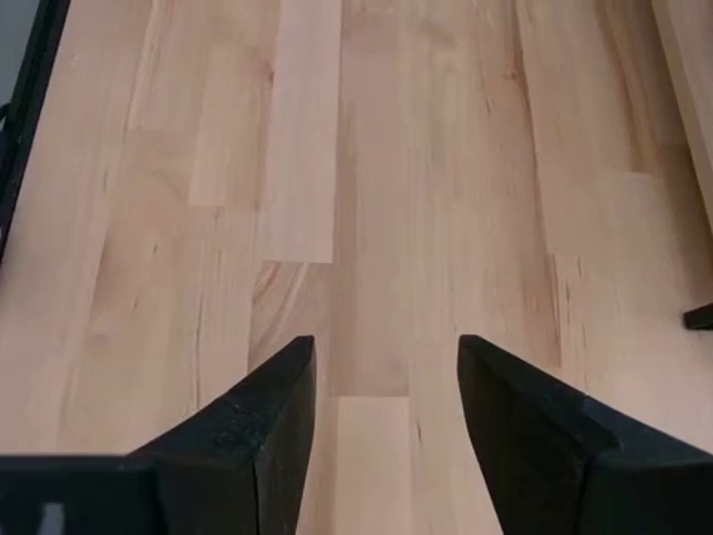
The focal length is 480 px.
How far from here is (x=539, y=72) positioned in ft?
1.192

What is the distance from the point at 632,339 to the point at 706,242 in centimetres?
9.4

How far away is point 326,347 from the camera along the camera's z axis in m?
0.280

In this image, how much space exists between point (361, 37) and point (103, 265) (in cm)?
24.1

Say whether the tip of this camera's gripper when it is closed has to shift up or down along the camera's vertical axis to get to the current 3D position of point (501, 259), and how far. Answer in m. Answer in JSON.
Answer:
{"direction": "up", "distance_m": 0.025}

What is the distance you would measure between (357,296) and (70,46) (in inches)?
10.52

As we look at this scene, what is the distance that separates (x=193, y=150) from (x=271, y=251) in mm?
88

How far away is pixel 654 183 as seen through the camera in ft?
1.116

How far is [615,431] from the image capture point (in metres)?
0.064

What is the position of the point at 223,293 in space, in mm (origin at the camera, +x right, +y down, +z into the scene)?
(-79, 15, 285)

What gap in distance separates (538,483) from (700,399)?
0.288 meters

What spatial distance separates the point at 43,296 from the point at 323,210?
0.172 meters

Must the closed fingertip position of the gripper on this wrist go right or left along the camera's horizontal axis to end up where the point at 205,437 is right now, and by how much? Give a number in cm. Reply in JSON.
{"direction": "left", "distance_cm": 2.8}

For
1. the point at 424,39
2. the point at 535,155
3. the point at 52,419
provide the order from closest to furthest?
1. the point at 52,419
2. the point at 535,155
3. the point at 424,39

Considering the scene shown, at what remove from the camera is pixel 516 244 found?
314mm

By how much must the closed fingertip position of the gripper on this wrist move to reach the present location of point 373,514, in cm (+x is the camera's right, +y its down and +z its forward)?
(0.0, 11.1, 14.4)

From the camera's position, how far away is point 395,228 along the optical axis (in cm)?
30.9

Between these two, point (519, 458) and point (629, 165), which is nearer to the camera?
point (519, 458)

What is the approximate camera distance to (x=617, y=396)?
0.288 m

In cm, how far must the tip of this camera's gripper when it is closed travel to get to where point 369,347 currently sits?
17.6

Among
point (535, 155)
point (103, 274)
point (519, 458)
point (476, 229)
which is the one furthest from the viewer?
point (535, 155)

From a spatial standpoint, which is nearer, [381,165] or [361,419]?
[361,419]

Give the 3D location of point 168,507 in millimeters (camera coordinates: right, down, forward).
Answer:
(-14, 18, 36)

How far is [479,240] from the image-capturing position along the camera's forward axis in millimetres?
312

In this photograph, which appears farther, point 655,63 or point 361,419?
point 655,63

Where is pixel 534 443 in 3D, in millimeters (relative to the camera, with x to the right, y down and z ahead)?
(27, 27, 73)

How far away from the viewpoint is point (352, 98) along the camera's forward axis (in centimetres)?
33.9
